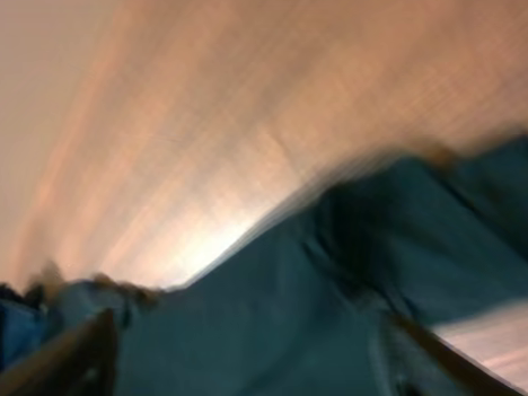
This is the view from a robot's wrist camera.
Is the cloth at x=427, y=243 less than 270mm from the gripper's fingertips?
yes
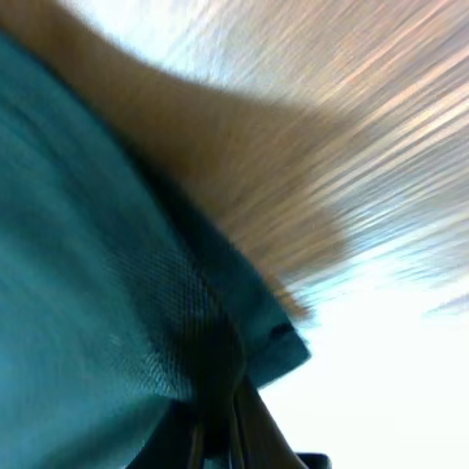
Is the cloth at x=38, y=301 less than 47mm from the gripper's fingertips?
no
